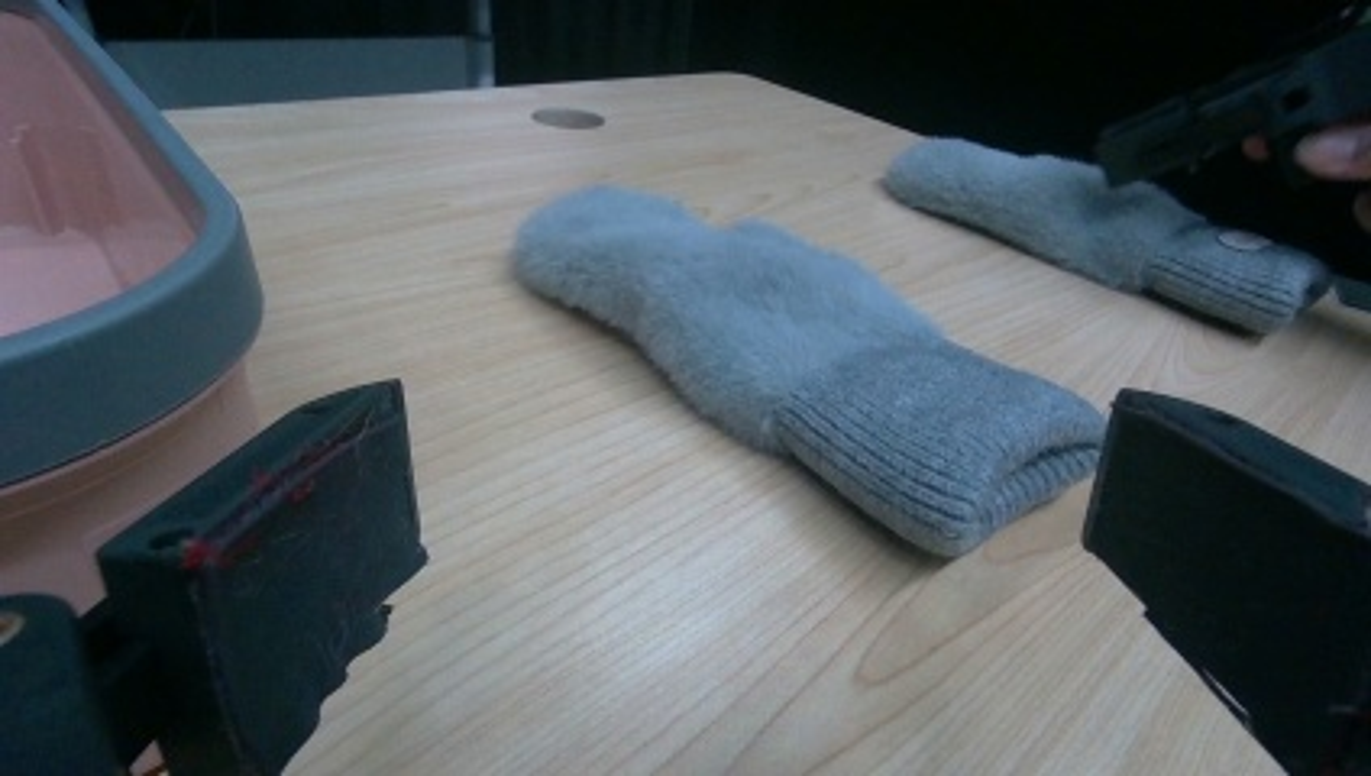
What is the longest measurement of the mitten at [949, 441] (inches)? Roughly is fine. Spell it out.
eight inches
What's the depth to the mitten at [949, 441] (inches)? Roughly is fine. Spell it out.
seven inches
